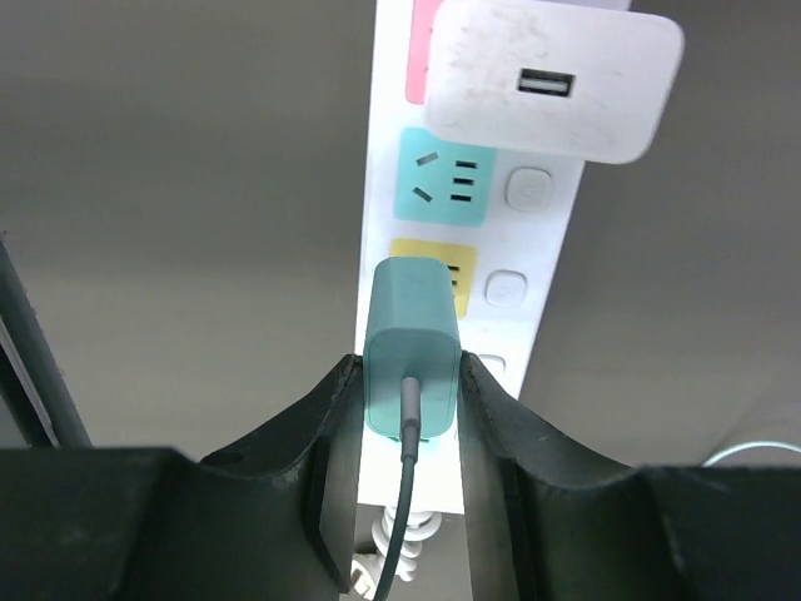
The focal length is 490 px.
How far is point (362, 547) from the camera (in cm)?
33.5
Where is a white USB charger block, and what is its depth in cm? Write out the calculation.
Position in the image: (551, 78)
Endpoints: (429, 62), (668, 93)
Size in the image = sqrt((668 - 429)^2 + (93 - 62)^2) = 241 px
Physical size: about 5.4 cm
Depth = focal length * physical size / size in the image = 490 * 5.4 / 241 = 11.0 cm
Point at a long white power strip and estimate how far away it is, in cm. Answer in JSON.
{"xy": [541, 257], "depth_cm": 19.2}
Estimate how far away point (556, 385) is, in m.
0.261
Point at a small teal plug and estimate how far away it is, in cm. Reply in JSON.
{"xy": [409, 344], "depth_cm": 13.3}
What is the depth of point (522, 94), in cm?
11.1
